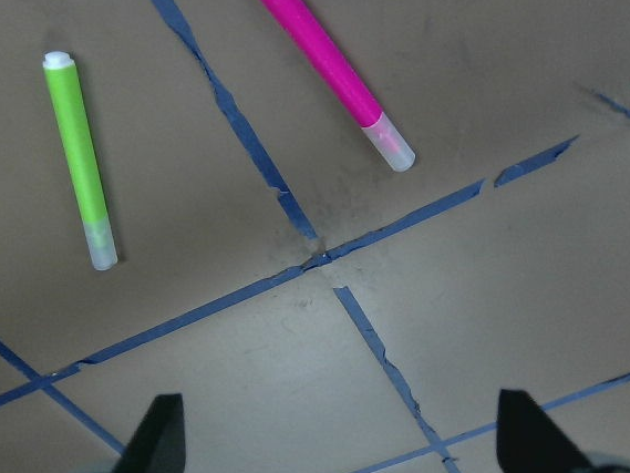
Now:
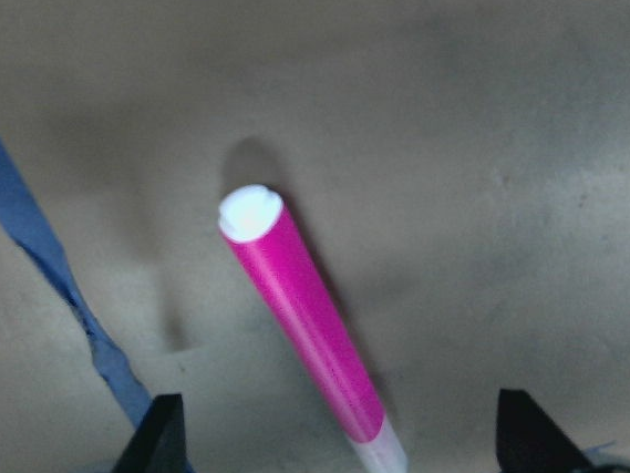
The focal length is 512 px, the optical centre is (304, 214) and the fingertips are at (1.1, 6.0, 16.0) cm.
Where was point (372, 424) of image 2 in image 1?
[374, 114]
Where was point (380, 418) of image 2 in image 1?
[379, 111]
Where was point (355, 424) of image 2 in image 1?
[360, 111]
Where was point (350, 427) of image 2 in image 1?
[358, 114]
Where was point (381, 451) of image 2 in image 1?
[385, 135]
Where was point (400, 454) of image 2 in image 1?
[402, 143]
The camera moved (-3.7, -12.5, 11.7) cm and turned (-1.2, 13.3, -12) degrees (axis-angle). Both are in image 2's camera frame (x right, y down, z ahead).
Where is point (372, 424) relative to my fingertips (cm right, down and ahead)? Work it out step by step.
In image 1: (374, 114)
Lens distortion: small
Corrected for the turn = (374, 114) rotated by (1.2, -13.3, 12) degrees = (276, 108)
Shift in y = 108 − 424 = -316 px
Pixels from centre = 108 − 214 = -106 px
Depth = (focal length × move down − pixels from centre × move ahead) / shift = (512 × (-12.5) − (-106) × 11.7) / (-316) = (-6400 − (-1240.2)) / (-316) = -5159.8 / (-316) = 16.3 cm
Right of the camera = (x − centre x) × depth / focal length = (372 − 304) × 16.3 / 512 = 2.2 cm
Down from the camera = (y − centre y) × depth / focal length = (424 − 214) × 16.3 / 512 = 6.7 cm
Offset = (right, down, depth) − fingertips = (2.2, 6.7, 16.3) − (1.1, 6.0, 16.0) = (1.1, 0.7, 0.3) cm
Between the fingers? yes
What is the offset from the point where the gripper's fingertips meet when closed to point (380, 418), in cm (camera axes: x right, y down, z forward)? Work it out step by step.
In image 1: (379, 111)
Lens distortion: small
Corrected for the turn = (379, 111) rotated by (1.2, -13.3, 12) degrees = (281, 106)
Shift in y = 106 − 418 = -312 px
Pixels from centre = 106 − 214 = -108 px
Depth = (focal length × move down − pixels from centre × move ahead) / shift = (512 × (-12.5) − (-108) × 11.7) / (-312) = (-6400 − (-1263.6)) / (-312) = -5136.4 / (-312) = 16.5 cm
Right of the camera = (x − centre x) × depth / focal length = (380 − 304) × 16.5 / 512 = 2.4 cm
Down from the camera = (y − centre y) × depth / focal length = (418 − 214) × 16.5 / 512 = 6.6 cm
Offset = (right, down, depth) − fingertips = (2.4, 6.6, 16.5) − (1.1, 6.0, 16.0) = (1.3, 0.6, 0.5) cm
Between the fingers? yes
